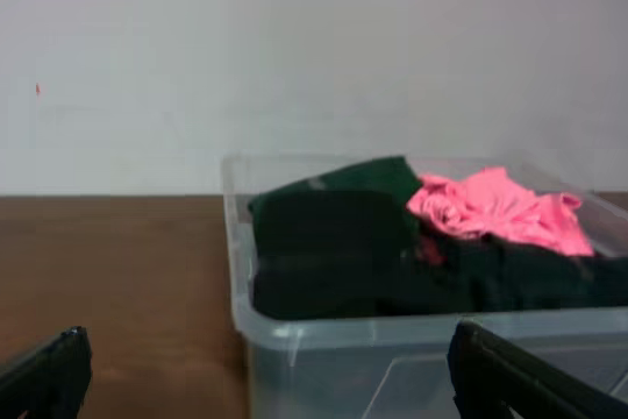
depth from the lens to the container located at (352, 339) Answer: approximately 198 millimetres
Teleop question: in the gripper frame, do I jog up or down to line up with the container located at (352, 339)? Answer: down
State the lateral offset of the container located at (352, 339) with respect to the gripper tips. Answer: right: 48 millimetres
